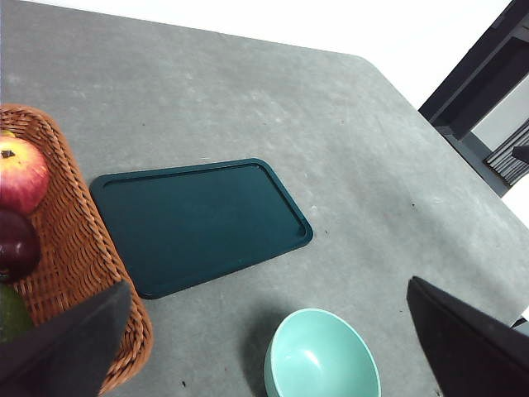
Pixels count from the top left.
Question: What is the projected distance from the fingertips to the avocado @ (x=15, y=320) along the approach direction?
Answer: Around 0.11 metres

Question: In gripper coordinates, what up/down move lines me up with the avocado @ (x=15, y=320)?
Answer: 0.10 metres down

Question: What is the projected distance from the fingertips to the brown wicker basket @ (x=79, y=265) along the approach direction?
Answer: Around 0.19 metres

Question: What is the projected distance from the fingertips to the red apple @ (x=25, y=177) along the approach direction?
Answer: Around 0.20 metres

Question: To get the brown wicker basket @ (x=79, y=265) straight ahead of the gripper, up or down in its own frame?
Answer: Down

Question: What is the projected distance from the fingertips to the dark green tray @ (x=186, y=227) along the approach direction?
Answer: Around 0.30 metres

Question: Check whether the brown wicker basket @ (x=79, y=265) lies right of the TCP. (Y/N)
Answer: N

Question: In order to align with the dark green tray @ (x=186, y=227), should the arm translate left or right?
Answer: Left

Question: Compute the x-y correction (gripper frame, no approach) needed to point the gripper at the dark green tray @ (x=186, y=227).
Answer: 0.10 metres left, then 0.12 metres down

